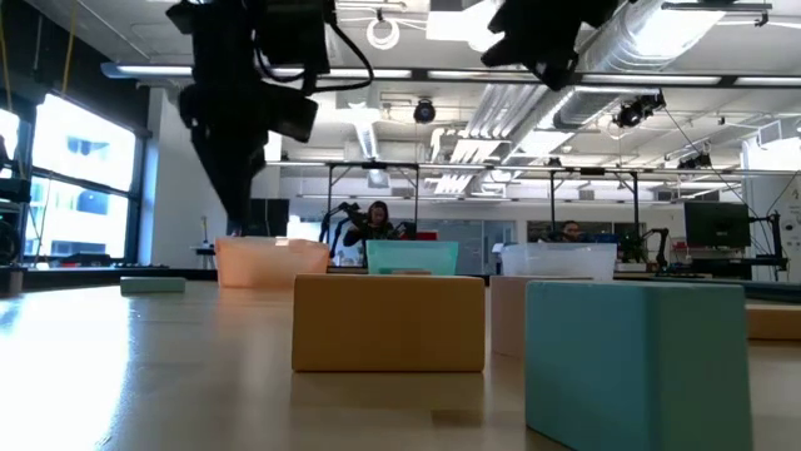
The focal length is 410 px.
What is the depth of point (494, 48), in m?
0.32
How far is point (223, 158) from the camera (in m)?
0.36
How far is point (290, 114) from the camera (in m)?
0.40
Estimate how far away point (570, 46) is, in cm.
32.6
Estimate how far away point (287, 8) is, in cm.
39.2
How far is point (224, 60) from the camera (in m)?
0.38
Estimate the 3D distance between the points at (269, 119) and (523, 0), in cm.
25.4
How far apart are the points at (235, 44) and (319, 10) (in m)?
0.09
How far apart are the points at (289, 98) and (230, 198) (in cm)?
11.4
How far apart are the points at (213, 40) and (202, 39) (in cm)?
1.2
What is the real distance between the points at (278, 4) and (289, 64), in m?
0.06
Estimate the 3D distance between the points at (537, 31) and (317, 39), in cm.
20.4
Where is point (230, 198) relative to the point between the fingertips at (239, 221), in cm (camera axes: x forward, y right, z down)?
-2.9, 0.4, -2.0
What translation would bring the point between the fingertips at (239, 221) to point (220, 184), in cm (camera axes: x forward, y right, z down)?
-3.4, -0.3, -3.2
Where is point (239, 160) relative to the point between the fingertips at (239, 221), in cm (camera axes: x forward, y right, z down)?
-2.9, 1.1, -5.4
